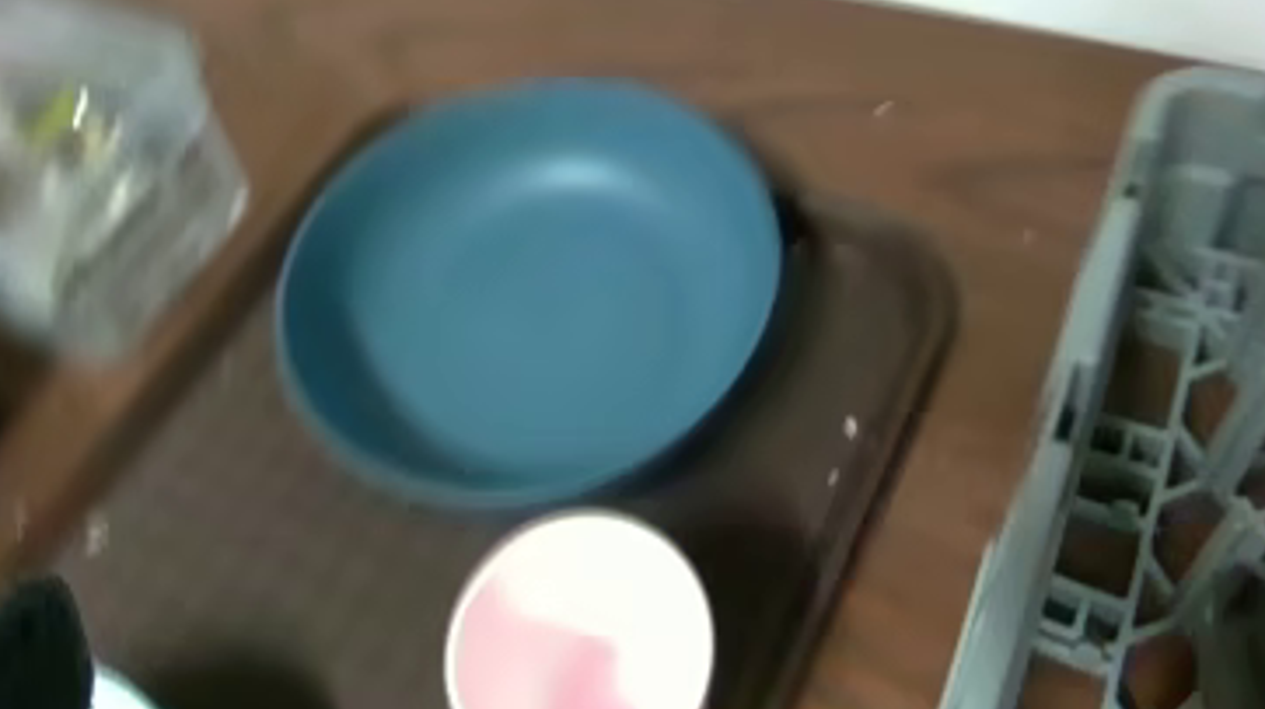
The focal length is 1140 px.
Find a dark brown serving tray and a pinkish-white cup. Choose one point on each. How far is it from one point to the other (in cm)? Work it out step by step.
Dark brown serving tray: pixel (263, 578), depth ≈ 43.7 cm
Pinkish-white cup: pixel (581, 644), depth ≈ 38.1 cm
Offset in the image plane ≈ 12.5 cm
Depth offset = 43.7 - 38.1 = 5.6 cm
Straight-line distance = √(offset in the image plane² + depth offset²) = √(12.5² + 5.6²) = 13.7 cm
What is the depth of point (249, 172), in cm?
57.2
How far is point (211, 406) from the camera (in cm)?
48.8
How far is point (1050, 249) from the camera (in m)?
0.476
